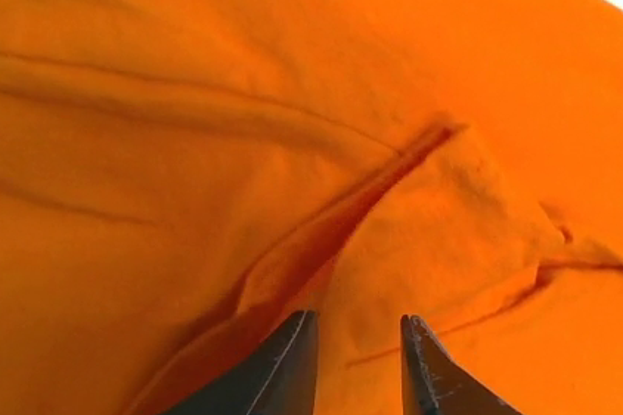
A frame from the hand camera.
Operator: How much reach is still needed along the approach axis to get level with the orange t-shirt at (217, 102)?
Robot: 25 mm
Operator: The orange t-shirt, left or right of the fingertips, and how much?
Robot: 30 mm left
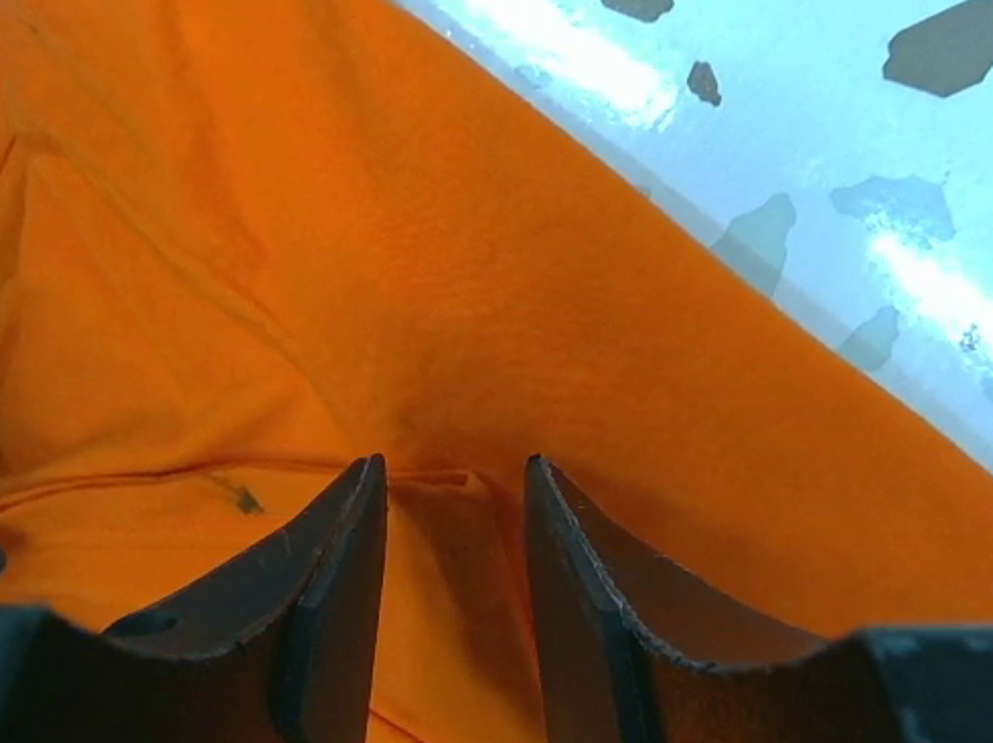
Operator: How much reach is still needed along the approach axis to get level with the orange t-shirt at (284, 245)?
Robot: 41 mm
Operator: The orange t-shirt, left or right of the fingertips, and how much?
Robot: 34 mm left
